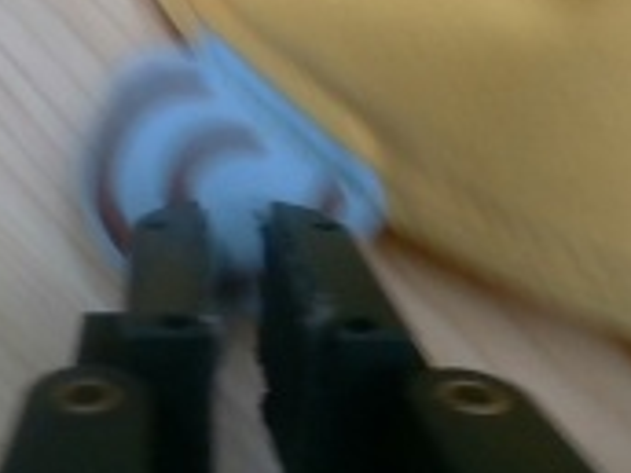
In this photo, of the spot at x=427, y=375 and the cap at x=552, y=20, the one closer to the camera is the spot at x=427, y=375.
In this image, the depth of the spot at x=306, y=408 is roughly 80 millimeters.
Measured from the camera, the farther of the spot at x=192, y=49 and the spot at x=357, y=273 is the spot at x=192, y=49.
